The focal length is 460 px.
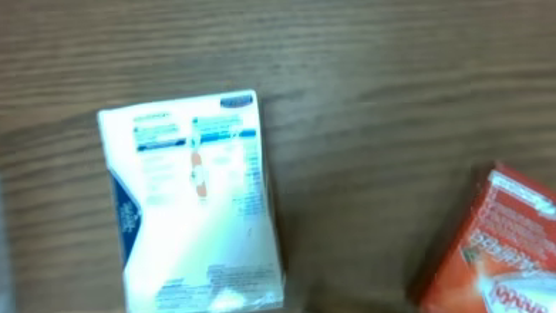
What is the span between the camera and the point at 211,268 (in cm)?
22.8

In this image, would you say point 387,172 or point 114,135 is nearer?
point 114,135

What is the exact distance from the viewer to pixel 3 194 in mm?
270

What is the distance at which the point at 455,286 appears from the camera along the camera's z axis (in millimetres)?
231

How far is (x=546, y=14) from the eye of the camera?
0.839 feet

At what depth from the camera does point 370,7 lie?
260mm

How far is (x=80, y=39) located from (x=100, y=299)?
0.497ft

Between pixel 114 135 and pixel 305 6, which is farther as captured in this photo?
pixel 305 6

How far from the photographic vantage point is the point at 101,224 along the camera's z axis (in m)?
0.268

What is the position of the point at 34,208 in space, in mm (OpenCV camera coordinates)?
(-142, 30, 270)

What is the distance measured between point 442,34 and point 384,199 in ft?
0.321

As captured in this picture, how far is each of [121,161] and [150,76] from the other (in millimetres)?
60

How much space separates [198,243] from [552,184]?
7.84 inches

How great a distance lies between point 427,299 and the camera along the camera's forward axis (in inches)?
9.12

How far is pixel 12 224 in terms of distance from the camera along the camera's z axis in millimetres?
270

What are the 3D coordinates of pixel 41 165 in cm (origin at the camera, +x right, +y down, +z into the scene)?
(-13.7, 0.6, 26.9)

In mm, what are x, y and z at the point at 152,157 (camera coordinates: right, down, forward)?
(-62, 1, 229)

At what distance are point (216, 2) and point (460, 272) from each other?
7.71 inches

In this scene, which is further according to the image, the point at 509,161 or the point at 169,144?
the point at 509,161

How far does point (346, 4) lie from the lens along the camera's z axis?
0.854ft
